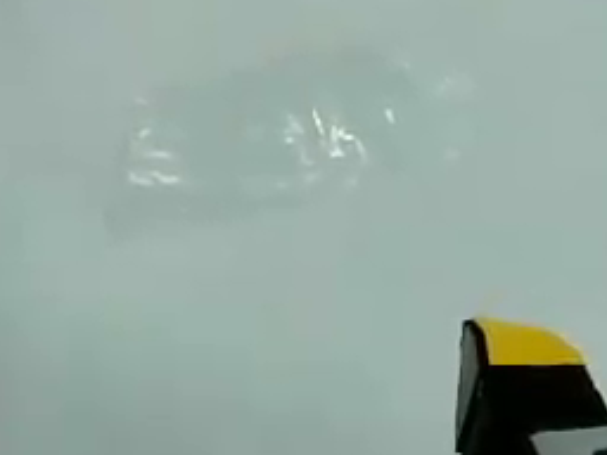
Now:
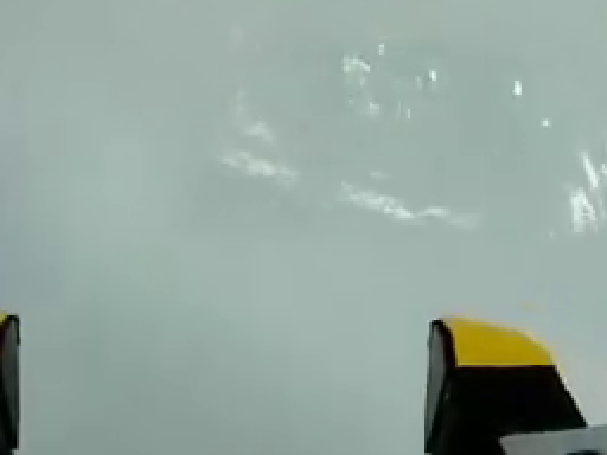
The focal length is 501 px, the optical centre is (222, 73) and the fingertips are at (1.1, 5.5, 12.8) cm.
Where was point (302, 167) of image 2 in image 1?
[238, 188]
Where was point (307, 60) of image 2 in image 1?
[223, 96]
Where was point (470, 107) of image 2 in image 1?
[385, 103]
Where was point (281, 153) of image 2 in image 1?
[216, 180]
